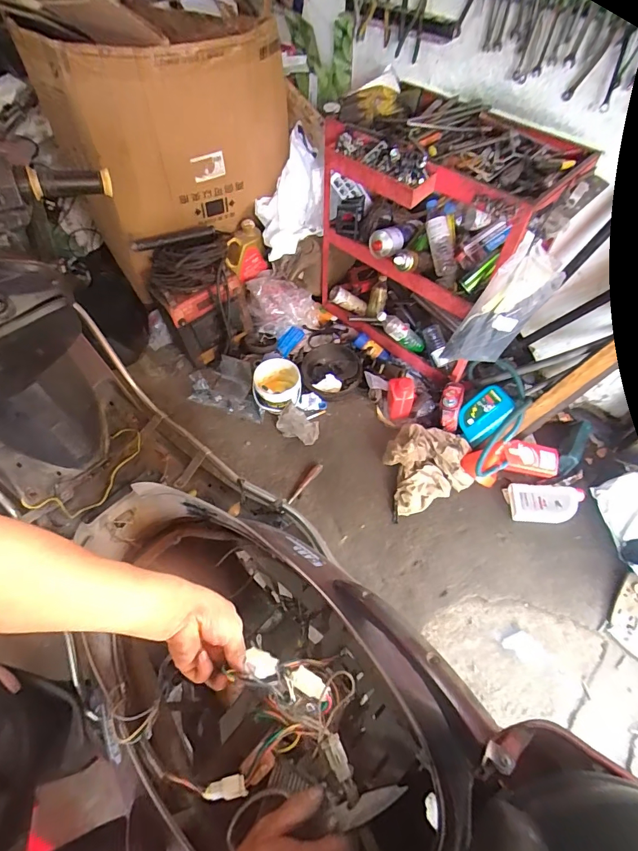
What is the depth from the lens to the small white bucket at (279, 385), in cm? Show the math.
Edges: (277, 357), (277, 414)
True span across the line of sight ≈ 21.0 cm
Span in the image = 414 - 357 = 57 px
Focal length ≈ 420 px
Depth = focal length * true span / span in the image = 420 * 21.0 / 57 = 154.7 cm
